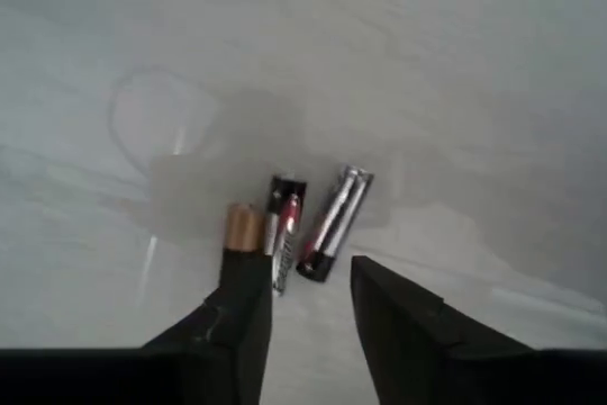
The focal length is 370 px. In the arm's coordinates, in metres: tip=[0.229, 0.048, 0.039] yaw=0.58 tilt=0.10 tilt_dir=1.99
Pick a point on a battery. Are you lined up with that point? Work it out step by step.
Battery: pixel (340, 209)
Going straight down, the gripper lands at: (304, 222)
Error right in the picture: about 0.014 m
Error up in the picture: about 0.005 m
Picture right, in the arm's axes = (cos(yaw), sin(yaw)) = (cos(0.58), sin(0.58)) = (0.836, 0.548)
Picture up, in the arm's axes = (-sin(yaw), cos(yaw)) = (-0.548, 0.836)
Move = error right * picture right + error up * picture up = 0.014 * (0.836, 0.548) + 0.005 * (-0.548, 0.836) = (0.009, 0.012) m
Goal = tip + move = (0.229, 0.048) + (0.009, 0.012) = (0.238, 0.060) m
Length of the move = sqrt(0.009^2 + 0.012^2) = 0.015 m
Lined up (within 0.02 m)? 0.015 < 0.02, so yes
